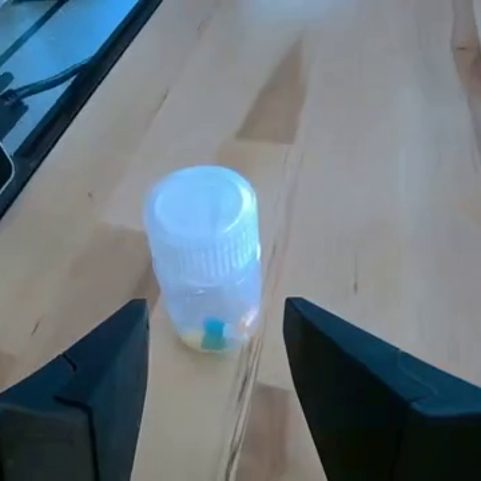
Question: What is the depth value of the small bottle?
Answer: 11.5 cm.

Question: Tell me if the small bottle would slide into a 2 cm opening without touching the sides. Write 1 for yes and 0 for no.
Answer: 0

